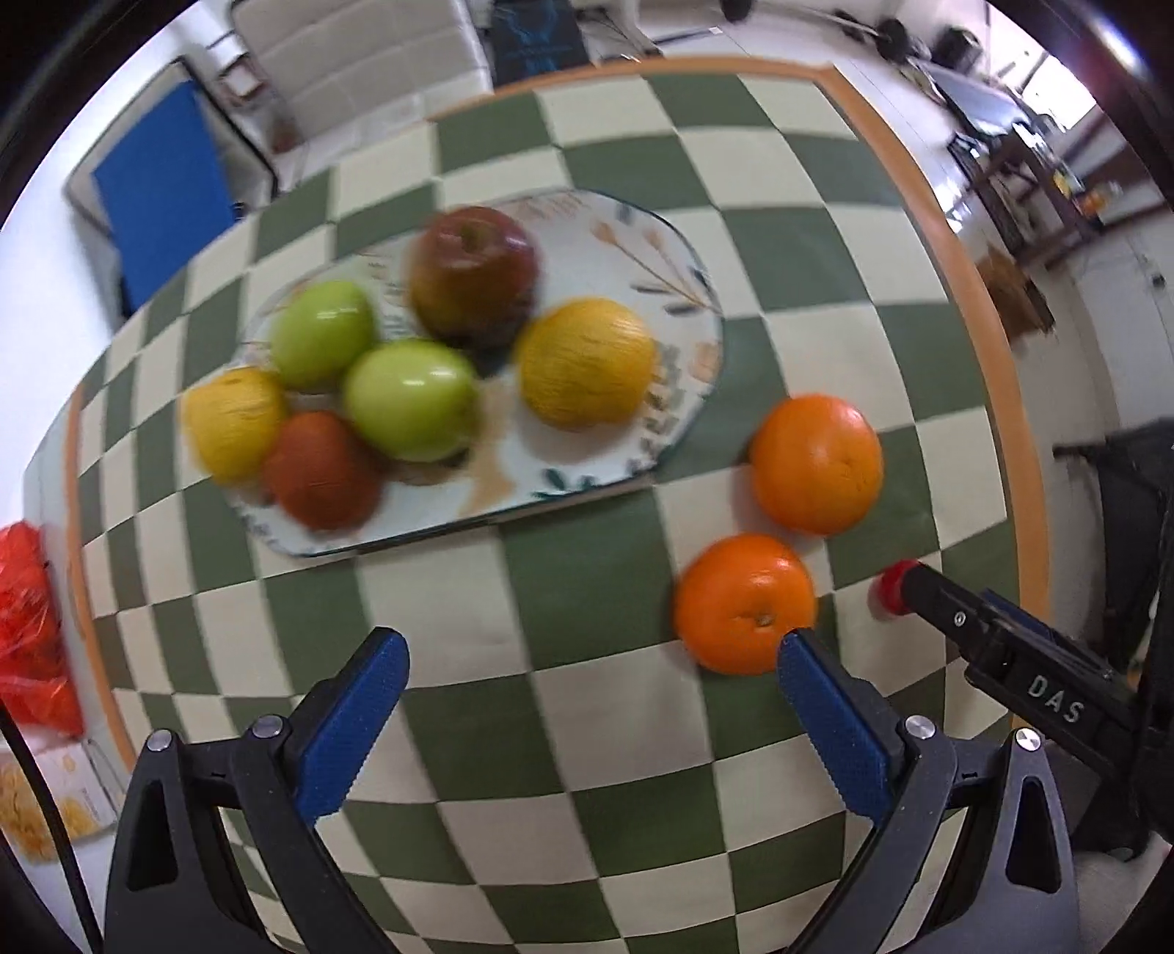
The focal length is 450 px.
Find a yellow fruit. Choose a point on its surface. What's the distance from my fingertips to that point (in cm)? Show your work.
Where the fingertips would meet: pixel (589, 616), depth ≈ 13.1 cm
Yellow fruit: pixel (585, 359), depth ≈ 15.6 cm
Ahead = object depth - fingertip depth = 15.6 - 13.1 = 2.5 cm
Right of the fingertips ≈ -0.2 cm
Down from the fingertips ≈ -8.5 cm
Distance = √(ahead² + right² + down²) = √(2.5² + (-0.2)² + (-8.5)²) = 8.9 cm
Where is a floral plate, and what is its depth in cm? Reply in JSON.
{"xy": [601, 246], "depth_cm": 20.4}
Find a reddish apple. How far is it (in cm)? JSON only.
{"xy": [475, 263], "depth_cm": 15.6}
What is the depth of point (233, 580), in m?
0.219
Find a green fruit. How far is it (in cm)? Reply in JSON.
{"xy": [323, 329], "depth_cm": 16.8}
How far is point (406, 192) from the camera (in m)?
0.225
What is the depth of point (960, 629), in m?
0.114
